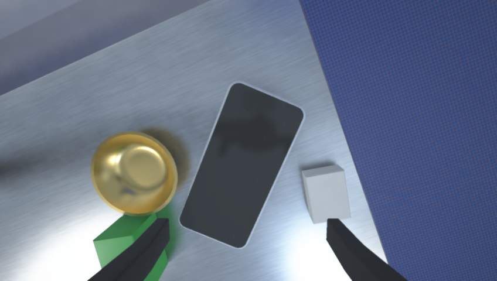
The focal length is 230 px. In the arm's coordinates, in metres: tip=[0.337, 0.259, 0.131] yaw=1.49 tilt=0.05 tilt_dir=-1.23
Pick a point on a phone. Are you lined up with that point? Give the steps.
Phone: pixel (240, 164)
Going straight down, the gripper lands at: (252, 174)
Offset right in the picture: about -0.011 m
Offset up in the picture: about 0.010 m
Picture right, in the arm's axes = (cos(yaw), sin(yaw)) = (cos(1.49), sin(1.49)) = (0.081, 0.997)
Picture up, in the arm's axes = (-sin(yaw), cos(yaw)) = (-0.997, 0.081)
Move = offset right * picture right + offset up * picture up = -0.011 * (0.081, 0.997) + 0.010 * (-0.997, 0.081) = (-0.011, -0.010) m
New position = tip + move = (0.337, 0.259) + (-0.011, -0.010) = (0.326, 0.249) m
Distance to move = sqrt((-0.011)^2 + (-0.010)^2) = 0.015 m
Lined up (within 0.02 m)? 0.015 < 0.02, so yes
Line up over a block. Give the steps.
Block: pixel (326, 194)
Going straight down, the gripper lands at: (252, 174)
Offset right in the picture: about 0.067 m
Offset up in the picture: about -0.014 m
Picture right, in the arm's axes = (cos(yaw), sin(yaw)) = (cos(1.49), sin(1.49)) = (0.081, 0.997)
Picture up, in the arm's axes = (-sin(yaw), cos(yaw)) = (-0.997, 0.081)
Move = offset right * picture right + offset up * picture up = 0.067 * (0.081, 0.997) + (-0.014) * (-0.997, 0.081) = (0.019, 0.066) m
New position = tip + move = (0.337, 0.259) + (0.019, 0.066) = (0.356, 0.325) m
Distance to move = sqrt(0.019^2 + 0.066^2) = 0.069 m
Lined up before the move (within 0.02 m)? 0.069 >= 0.02, so no
